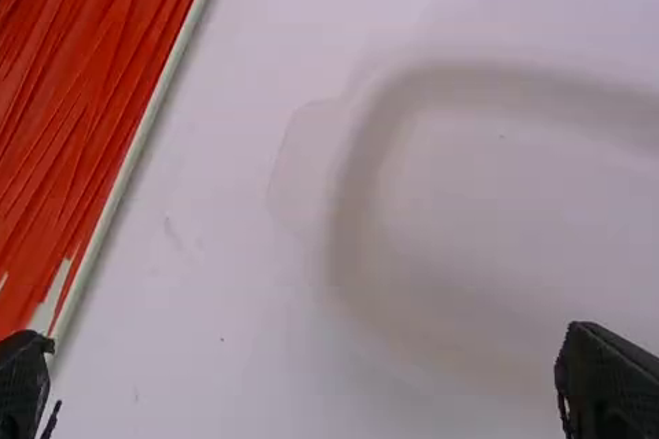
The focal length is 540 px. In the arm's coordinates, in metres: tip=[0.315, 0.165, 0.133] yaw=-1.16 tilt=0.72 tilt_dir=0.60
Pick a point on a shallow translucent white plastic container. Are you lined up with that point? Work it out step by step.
Shallow translucent white plastic container: at (521, 209)
Spot straight below the gripper: (367, 321)
Gap right in the picture ≈ 0.074 m
Gap up in the picture ≈ 0.051 m
Picture right, in the arm's axes = (cos(yaw), sin(yaw)) = (cos(-1.16), sin(-1.16)) = (0.399, -0.917)
Picture up, in the arm's axes = (-sin(yaw), cos(yaw)) = (0.917, 0.399)
Move = gap right × picture right + gap up × picture up = 0.074 × (0.399, -0.917) + 0.051 × (0.917, 0.399) = (0.076, -0.048) m
Target = tip + move = (0.315, 0.165) + (0.076, -0.048) = (0.391, 0.117) m
Distance to move = √(0.076² + (-0.048)²) = 0.090 m
Lined up (within 0.02 m)? 0.090 ≥ 0.02, so no
